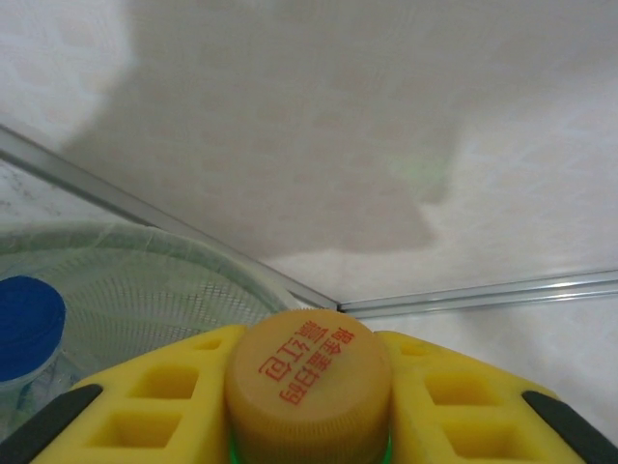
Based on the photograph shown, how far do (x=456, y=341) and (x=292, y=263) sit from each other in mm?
334

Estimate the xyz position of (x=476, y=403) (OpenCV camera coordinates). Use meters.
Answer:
(0.031, 0.032, 0.069)

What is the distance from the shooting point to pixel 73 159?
40.1cm

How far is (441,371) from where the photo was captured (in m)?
0.07

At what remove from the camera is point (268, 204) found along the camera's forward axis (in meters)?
0.45

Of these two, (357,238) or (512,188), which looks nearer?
(512,188)

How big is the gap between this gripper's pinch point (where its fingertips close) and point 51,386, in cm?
13.8

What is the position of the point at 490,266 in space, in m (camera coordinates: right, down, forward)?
(0.281, 0.055, 0.579)

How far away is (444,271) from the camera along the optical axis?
2.003 feet

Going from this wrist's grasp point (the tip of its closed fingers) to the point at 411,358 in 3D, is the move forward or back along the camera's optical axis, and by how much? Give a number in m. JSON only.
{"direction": "back", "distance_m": 0.020}

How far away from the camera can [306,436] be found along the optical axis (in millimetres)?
63

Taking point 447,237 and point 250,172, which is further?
point 447,237

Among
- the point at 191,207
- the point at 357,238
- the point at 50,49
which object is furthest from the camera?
the point at 357,238

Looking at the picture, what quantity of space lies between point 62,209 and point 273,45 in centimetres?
27.8

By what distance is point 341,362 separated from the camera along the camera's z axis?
73 mm

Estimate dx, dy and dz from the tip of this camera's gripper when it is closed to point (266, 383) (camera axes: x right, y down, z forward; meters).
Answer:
(-0.008, -0.002, -0.027)

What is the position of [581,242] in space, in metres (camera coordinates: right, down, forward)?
(0.353, 0.015, 0.482)

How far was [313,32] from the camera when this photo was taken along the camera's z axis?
0.24 m

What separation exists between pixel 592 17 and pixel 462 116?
0.315 ft

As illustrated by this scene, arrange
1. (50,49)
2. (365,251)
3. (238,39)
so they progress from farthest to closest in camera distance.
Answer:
(365,251) > (50,49) > (238,39)

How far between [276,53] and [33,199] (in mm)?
274

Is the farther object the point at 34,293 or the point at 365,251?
the point at 365,251

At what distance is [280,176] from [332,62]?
6.07 inches

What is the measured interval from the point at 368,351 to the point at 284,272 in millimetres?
602

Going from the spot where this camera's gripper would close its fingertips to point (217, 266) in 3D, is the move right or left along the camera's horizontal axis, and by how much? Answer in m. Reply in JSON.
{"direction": "left", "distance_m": 0.038}

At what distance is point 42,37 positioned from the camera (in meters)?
0.26

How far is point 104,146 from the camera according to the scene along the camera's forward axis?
14.74 inches
